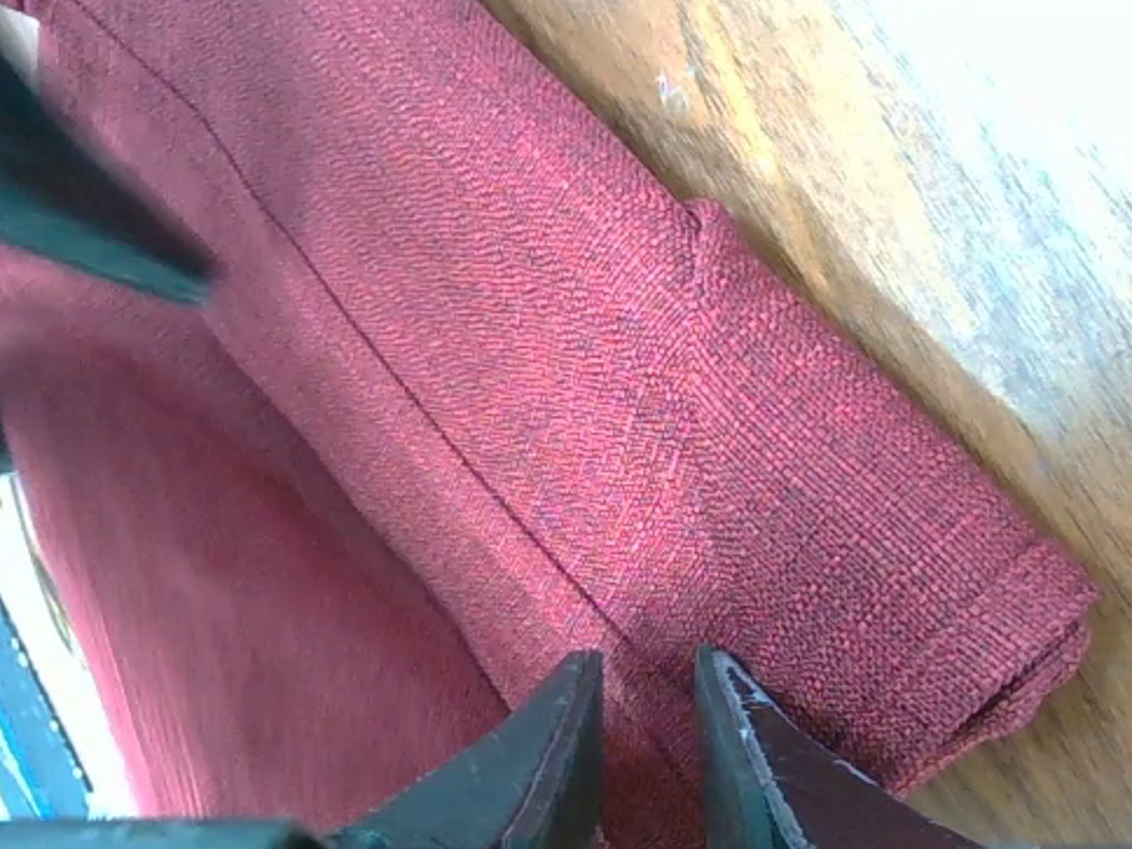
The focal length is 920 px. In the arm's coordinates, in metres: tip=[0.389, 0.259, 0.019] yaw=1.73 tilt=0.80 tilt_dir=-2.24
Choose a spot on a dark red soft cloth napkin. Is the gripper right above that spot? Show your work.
Dark red soft cloth napkin: pixel (494, 415)
Where the gripper would land: (649, 669)
Error right in the image ≈ -0.033 m
Error up in the image ≈ 0.038 m
Image right, in the arm's axes = (cos(yaw), sin(yaw)) = (cos(1.73), sin(1.73)) = (-0.159, 0.987)
Image up, in the arm's axes = (-sin(yaw), cos(yaw)) = (-0.987, -0.159)
Move = error right * image right + error up * image up = -0.033 * (-0.159, 0.987) + 0.038 * (-0.987, -0.159) = (-0.032, -0.039) m
Target = tip + move = (0.389, 0.259) + (-0.032, -0.039) = (0.357, 0.220) m
Length of the move = sqrt((-0.032)^2 + (-0.039)^2) = 0.050 m
Lined up (within 0.02 m)? 0.050 >= 0.02, so no
